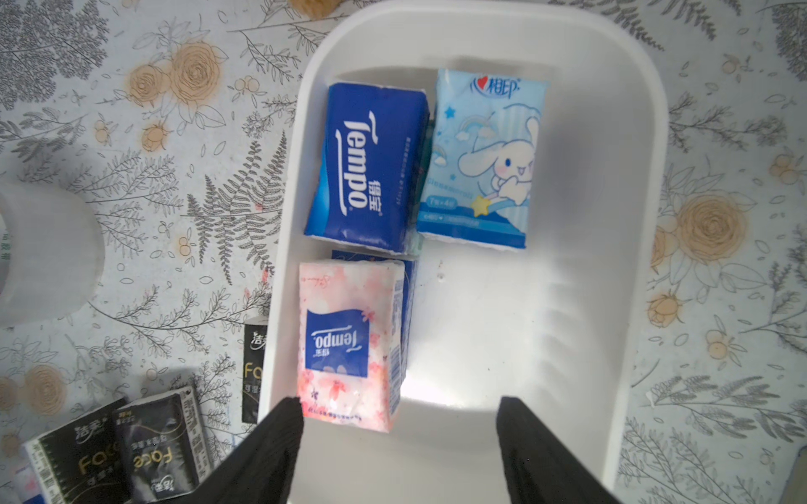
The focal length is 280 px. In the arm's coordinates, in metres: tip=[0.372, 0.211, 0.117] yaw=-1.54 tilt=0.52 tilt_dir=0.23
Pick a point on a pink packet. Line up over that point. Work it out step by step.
Pink packet: pixel (349, 344)
Where the gripper would land: (417, 339)
Offset right in the image ≈ -0.029 m
Offset up in the image ≈ 0.012 m
Image right, in the arm's axes = (cos(yaw), sin(yaw)) = (cos(-1.54), sin(-1.54)) = (0.031, -1.000)
Image up, in the arm's axes = (-sin(yaw), cos(yaw)) = (1.000, 0.031)
Move = offset right × image right + offset up × image up = -0.029 × (0.031, -1.000) + 0.012 × (1.000, 0.031) = (0.011, 0.029) m
Goal = tip + move = (0.372, 0.211) + (0.011, 0.029) = (0.383, 0.240) m
Distance to move = √(0.011² + 0.029²) = 0.031 m
Lined up to begin with (within 0.02 m)? 0.031 ≥ 0.02, so no
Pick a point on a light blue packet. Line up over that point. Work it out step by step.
Light blue packet: pixel (480, 162)
Where the gripper would land: (417, 339)
Offset right in the image ≈ 0.032 m
Offset up in the image ≈ 0.089 m
Image right, in the arm's axes = (cos(yaw), sin(yaw)) = (cos(-1.54), sin(-1.54)) = (0.031, -1.000)
Image up, in the arm's axes = (-sin(yaw), cos(yaw)) = (1.000, 0.031)
Move = offset right × image right + offset up × image up = 0.032 × (0.031, -1.000) + 0.089 × (1.000, 0.031) = (0.090, -0.029) m
Goal = tip + move = (0.372, 0.211) + (0.090, -0.029) = (0.462, 0.182) m
Distance to move = √(0.090² + (-0.029)²) = 0.095 m
Lined up to begin with (within 0.02 m)? 0.095 ≥ 0.02, so no
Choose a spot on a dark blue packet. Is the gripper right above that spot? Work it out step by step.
Dark blue packet: pixel (367, 162)
Where the gripper would land: (417, 339)
Offset right in the image ≈ -0.020 m
Offset up in the image ≈ 0.091 m
Image right, in the arm's axes = (cos(yaw), sin(yaw)) = (cos(-1.54), sin(-1.54)) = (0.031, -1.000)
Image up, in the arm's axes = (-sin(yaw), cos(yaw)) = (1.000, 0.031)
Move = offset right × image right + offset up × image up = -0.020 × (0.031, -1.000) + 0.091 × (1.000, 0.031) = (0.090, 0.023) m
Goal = tip + move = (0.372, 0.211) + (0.090, 0.023) = (0.462, 0.234) m
Distance to move = √(0.090² + 0.023²) = 0.093 m
Lined up (within 0.02 m)? 0.093 ≥ 0.02, so no
